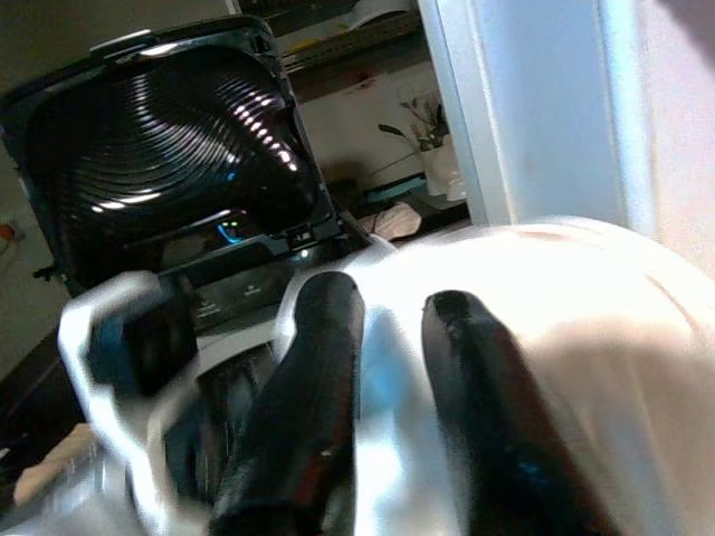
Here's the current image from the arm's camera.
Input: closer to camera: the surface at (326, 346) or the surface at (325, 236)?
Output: Pretty sure it's the surface at (326, 346).
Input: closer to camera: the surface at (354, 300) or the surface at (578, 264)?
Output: Pretty sure it's the surface at (354, 300).
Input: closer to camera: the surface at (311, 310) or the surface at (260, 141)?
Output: Pretty sure it's the surface at (311, 310).
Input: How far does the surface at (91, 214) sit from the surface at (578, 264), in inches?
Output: About 30.9 inches, straight-line.
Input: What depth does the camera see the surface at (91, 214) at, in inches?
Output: The camera is 28.8 inches from the surface at (91, 214).
